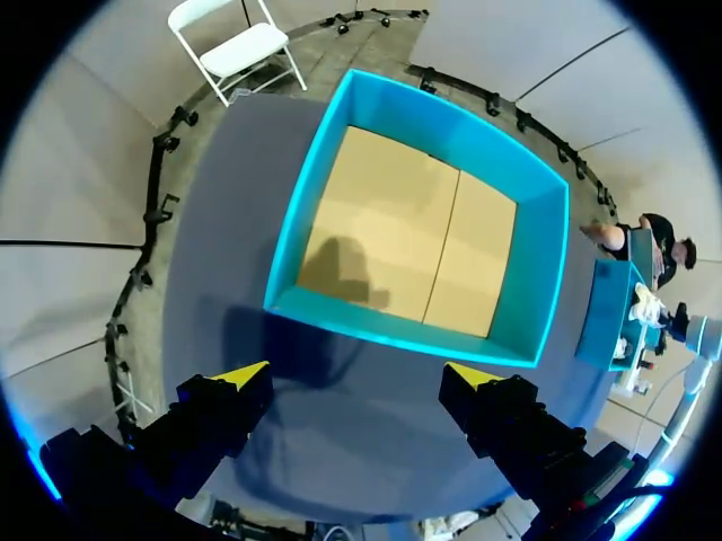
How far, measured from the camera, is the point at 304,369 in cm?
36.5

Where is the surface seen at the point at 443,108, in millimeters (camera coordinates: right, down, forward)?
(108, -213, 234)

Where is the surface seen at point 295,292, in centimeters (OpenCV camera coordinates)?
(-8.3, 2.1, 30.2)

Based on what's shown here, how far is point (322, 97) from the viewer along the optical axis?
1086 mm

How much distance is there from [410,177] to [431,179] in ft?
0.127

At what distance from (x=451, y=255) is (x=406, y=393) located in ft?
0.846

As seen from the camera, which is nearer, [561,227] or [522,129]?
[561,227]

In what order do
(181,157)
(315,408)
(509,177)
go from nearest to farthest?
(509,177) → (315,408) → (181,157)

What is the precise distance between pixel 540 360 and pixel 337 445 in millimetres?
505

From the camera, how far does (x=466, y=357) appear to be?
0.247m

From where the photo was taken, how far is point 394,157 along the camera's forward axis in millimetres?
355

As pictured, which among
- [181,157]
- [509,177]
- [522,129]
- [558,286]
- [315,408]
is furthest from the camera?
[522,129]

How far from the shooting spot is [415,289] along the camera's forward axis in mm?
373

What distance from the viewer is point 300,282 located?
351mm

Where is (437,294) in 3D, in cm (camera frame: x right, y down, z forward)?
(12.9, 3.1, 37.8)

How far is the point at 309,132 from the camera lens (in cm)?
34.6

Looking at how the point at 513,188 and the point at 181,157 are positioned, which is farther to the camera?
the point at 181,157

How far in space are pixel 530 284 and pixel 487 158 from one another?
215mm

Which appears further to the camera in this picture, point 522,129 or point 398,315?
point 522,129

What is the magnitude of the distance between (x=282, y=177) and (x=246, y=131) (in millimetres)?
125

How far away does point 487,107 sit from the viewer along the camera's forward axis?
46.40 inches

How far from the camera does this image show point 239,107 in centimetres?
32.4

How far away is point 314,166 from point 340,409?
15.06 inches
